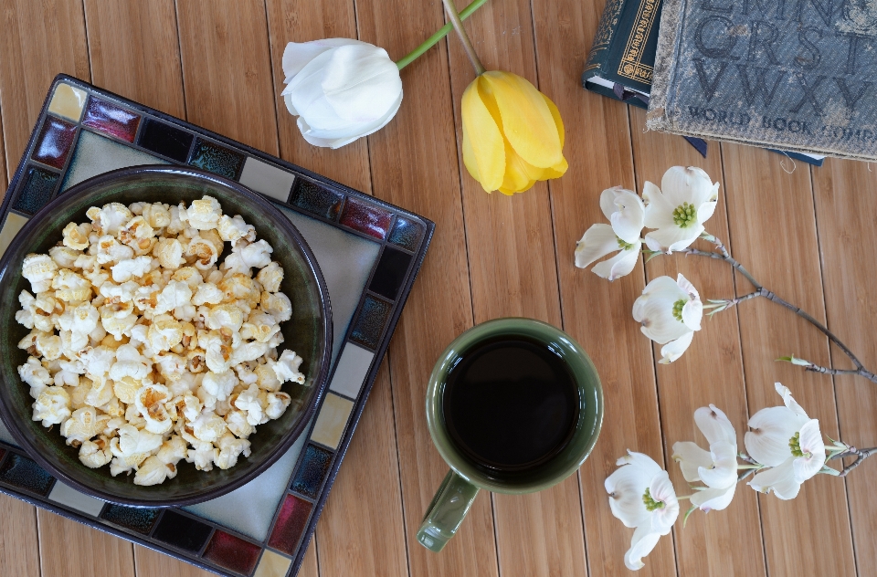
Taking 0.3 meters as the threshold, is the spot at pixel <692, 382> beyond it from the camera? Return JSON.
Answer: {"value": true}
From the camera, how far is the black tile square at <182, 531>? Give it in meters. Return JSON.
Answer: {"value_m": 0.478}
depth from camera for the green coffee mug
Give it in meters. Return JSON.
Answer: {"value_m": 0.474}
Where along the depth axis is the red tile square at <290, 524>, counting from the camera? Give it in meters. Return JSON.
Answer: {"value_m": 0.484}
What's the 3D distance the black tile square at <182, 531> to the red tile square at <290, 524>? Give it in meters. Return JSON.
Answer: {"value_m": 0.056}
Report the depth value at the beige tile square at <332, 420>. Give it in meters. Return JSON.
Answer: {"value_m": 0.484}
